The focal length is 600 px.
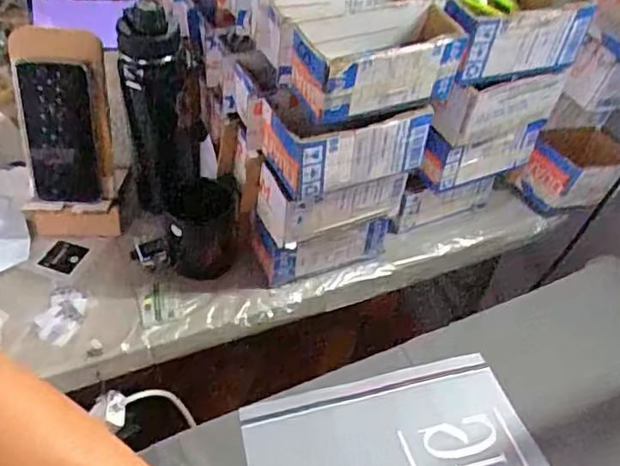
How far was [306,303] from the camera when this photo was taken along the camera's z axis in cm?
76.0

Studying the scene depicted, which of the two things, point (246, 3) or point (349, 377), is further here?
point (246, 3)

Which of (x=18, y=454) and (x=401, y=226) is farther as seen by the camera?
(x=401, y=226)

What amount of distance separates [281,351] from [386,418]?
12.90 inches

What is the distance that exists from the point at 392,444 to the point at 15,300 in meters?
0.489

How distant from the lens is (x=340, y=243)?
0.743 meters

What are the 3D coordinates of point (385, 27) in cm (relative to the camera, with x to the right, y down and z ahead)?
(7.7, -21.1, 62.0)

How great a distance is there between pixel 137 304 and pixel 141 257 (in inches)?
2.40

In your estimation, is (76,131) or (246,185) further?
(76,131)

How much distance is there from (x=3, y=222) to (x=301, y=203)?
1.402ft

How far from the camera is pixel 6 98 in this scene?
922 millimetres

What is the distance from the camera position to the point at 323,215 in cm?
67.3

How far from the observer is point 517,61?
0.652 m

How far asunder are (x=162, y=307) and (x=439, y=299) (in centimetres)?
39.0

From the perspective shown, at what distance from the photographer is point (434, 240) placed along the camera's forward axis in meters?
0.831

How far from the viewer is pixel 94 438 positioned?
347mm

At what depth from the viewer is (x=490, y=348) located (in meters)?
0.533

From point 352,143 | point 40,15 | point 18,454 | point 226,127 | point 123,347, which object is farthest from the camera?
point 40,15

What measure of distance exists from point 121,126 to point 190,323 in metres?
0.303

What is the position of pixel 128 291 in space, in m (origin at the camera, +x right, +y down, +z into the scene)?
(-0.222, 0.072, 0.735)

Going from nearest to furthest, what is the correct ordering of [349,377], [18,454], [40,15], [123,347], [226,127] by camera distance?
1. [18,454]
2. [349,377]
3. [123,347]
4. [226,127]
5. [40,15]

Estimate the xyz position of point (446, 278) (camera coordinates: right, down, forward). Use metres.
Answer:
(0.192, 0.065, 0.848)

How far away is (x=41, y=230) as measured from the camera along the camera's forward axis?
782 mm
